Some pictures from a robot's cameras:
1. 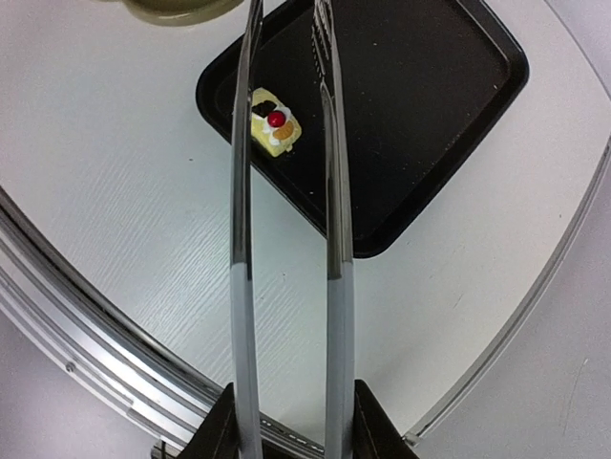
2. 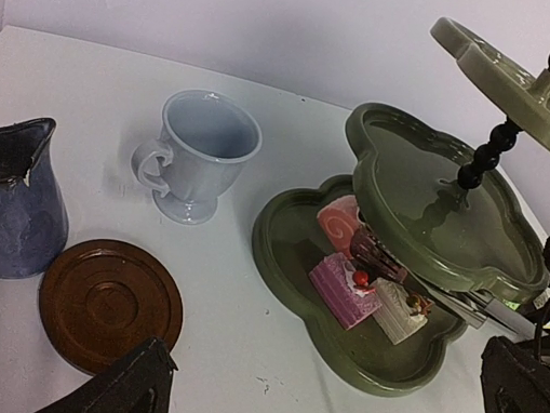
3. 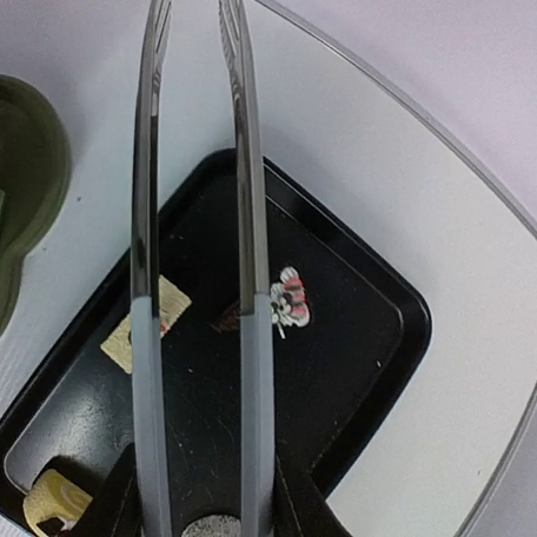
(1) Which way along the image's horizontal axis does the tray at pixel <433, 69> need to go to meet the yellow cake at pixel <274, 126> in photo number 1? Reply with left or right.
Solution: left
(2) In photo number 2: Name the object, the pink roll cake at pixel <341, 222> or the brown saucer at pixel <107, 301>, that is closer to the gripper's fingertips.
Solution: the brown saucer
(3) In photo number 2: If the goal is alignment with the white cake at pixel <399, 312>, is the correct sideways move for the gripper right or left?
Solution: right
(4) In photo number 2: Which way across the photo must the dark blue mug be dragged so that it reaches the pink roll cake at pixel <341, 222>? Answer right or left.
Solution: right
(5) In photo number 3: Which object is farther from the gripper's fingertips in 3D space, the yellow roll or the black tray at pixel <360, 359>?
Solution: the black tray
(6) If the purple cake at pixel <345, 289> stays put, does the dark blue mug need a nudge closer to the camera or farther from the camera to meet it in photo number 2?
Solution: farther
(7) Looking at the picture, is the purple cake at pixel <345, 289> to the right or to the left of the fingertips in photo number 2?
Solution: right
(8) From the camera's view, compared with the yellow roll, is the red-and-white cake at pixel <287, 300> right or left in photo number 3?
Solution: right
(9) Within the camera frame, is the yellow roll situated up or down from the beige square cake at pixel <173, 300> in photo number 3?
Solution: down
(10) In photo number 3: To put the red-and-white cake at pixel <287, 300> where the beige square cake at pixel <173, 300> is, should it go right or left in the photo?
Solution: left
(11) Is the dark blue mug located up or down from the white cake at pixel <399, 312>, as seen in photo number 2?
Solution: up
